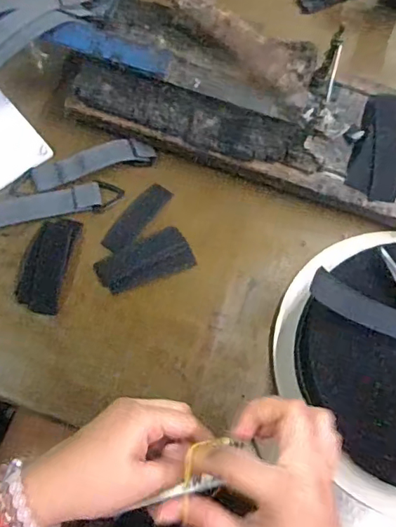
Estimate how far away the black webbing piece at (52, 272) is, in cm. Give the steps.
Opposite edges: (59, 218), (32, 312)
Physical span ≈ 9.4 cm
Span in the image = √((59 - 32)² + (312 - 218)²) = 98 px
Focal length ≈ 500 px
Distance = focal length × physical span / span in the image = 500 × 9.4 / 98 = 48.0 cm
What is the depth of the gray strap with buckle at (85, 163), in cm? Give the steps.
Opposite edges: (13, 186), (154, 149)
Physical span ≈ 14.7 cm
Span in the image = √((154 - 13)² + (186 - 149)²) = 146 px
Distance = focal length × physical span / span in the image = 500 × 14.7 / 146 = 50.3 cm
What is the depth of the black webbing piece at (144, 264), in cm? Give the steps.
Opposite edges: (101, 283), (188, 242)
Physical span ≈ 9.3 cm
Span in the image = √((188 - 101)² + (283 - 242)²) = 96 px
Distance = focal length × physical span / span in the image = 500 × 9.3 / 96 = 48.4 cm
